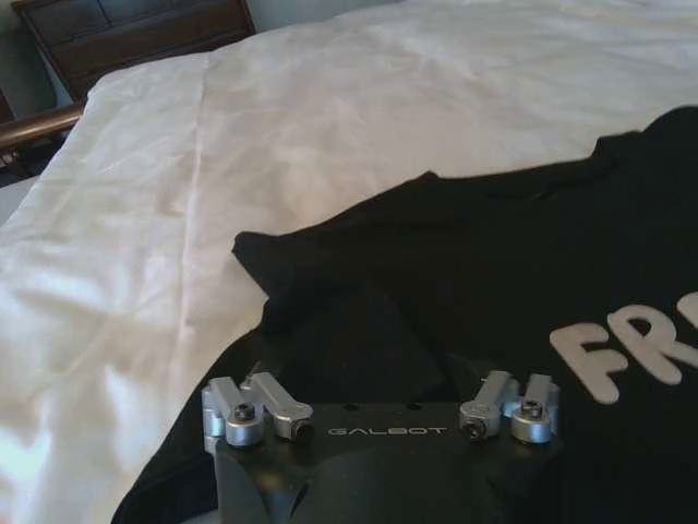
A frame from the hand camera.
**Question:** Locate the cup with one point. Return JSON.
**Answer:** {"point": null}

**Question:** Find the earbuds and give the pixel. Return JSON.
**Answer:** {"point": null}

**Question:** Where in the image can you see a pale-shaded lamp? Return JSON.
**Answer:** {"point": null}

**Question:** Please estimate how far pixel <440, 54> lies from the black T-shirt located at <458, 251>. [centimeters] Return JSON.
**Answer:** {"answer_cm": 50.5}

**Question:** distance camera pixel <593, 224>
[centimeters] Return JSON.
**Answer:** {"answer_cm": 31.4}

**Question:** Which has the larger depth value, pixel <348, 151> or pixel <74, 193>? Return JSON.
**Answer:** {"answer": "pixel <74, 193>"}

